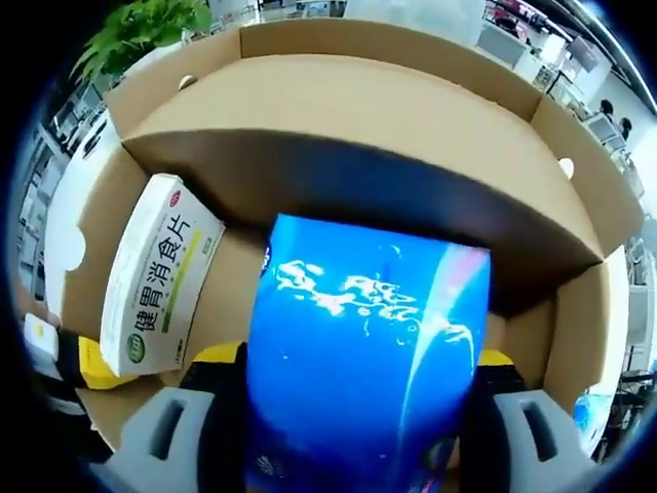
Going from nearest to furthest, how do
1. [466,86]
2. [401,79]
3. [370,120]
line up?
[370,120] → [401,79] → [466,86]

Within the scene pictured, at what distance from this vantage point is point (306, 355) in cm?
6.8

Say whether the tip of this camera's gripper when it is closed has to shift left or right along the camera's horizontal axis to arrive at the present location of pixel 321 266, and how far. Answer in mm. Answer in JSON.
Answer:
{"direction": "left", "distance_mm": 19}

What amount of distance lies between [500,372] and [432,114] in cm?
11.7

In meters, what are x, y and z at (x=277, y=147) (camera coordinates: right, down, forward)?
(-0.022, -0.034, 0.063)

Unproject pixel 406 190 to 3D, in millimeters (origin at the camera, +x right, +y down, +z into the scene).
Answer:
(21, -20, 68)

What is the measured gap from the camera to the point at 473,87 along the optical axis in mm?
116

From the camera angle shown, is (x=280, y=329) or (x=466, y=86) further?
(x=466, y=86)

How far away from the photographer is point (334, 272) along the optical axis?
78mm

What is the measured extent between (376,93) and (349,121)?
0.115 feet

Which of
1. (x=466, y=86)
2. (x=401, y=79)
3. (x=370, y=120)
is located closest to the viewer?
(x=370, y=120)

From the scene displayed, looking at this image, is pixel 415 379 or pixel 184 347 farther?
pixel 184 347

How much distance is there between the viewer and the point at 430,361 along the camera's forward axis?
66 millimetres

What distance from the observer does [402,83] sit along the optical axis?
0.300 ft

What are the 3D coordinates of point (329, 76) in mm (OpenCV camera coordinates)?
(-8, -93, 87)

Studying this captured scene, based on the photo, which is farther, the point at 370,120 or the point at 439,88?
the point at 439,88

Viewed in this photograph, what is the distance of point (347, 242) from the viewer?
0.081 metres

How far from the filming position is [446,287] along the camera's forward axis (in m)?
0.075

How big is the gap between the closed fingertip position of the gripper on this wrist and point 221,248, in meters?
0.116

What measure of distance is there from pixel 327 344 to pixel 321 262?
30mm

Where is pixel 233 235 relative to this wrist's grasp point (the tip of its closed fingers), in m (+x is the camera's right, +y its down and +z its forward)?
(-0.091, -0.067, 0.013)

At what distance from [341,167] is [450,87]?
12.2cm

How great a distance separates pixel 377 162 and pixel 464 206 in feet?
0.111

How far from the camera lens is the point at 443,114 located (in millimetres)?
75

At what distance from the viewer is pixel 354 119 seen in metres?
0.062

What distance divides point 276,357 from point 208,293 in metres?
0.092
